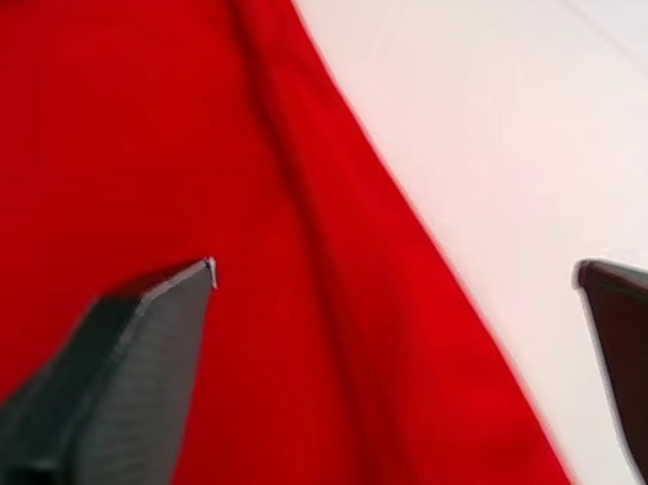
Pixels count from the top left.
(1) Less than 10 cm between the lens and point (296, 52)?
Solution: Nope
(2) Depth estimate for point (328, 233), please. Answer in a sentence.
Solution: It's about 19.6 cm away.
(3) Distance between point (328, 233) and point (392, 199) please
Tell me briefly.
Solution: 3.6 cm or so.
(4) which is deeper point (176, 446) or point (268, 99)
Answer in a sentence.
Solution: It's point (268, 99).
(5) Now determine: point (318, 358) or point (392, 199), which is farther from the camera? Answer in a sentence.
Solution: Point (392, 199) is further.
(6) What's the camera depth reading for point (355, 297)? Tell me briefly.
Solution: Maybe 18.3 cm.
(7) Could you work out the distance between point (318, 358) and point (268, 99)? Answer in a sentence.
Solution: That's roughly 11.3 cm.
